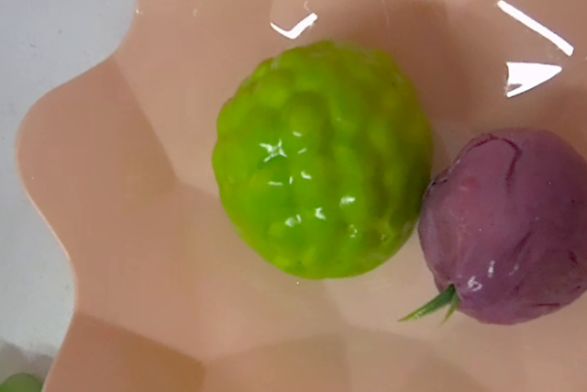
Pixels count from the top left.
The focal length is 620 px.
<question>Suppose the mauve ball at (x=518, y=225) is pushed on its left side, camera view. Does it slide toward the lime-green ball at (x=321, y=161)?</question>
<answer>no</answer>
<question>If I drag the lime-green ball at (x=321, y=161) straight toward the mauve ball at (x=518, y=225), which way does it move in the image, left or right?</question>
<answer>right</answer>
